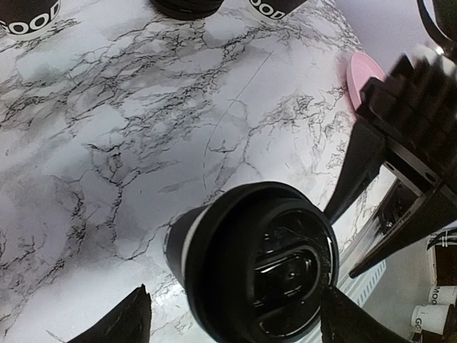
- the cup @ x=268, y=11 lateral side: right
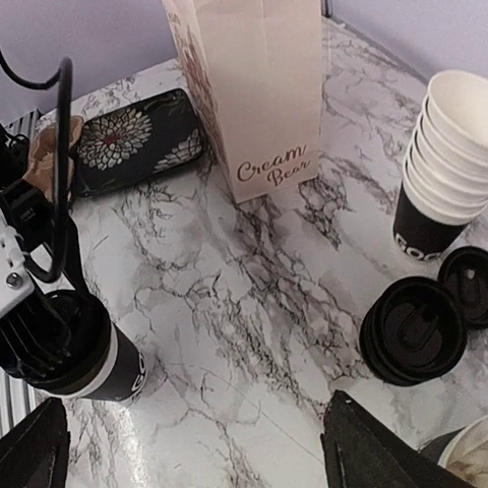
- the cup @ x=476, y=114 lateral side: right
